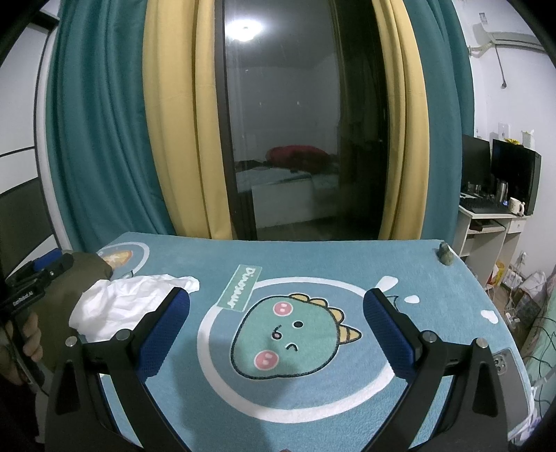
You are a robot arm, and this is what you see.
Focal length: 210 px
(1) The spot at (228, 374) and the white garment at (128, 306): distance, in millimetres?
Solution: 221 mm.
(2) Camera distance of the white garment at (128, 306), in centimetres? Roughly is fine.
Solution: 31 cm.
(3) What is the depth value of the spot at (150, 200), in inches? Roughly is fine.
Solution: 26 in.
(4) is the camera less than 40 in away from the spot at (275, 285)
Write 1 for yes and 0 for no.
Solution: 1
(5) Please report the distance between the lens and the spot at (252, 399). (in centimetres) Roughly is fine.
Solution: 22 cm.
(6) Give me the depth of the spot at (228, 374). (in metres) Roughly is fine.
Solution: 0.26 m.
